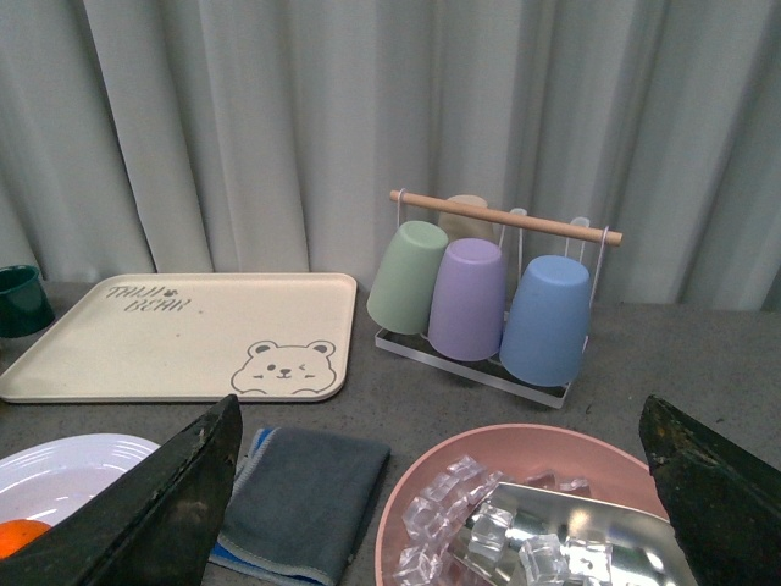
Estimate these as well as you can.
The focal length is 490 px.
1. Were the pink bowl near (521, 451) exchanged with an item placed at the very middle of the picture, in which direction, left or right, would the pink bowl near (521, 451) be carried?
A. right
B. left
B. left
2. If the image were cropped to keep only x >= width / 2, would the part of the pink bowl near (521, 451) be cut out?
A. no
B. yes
A. no
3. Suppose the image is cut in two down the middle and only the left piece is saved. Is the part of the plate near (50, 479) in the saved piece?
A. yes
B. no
A. yes
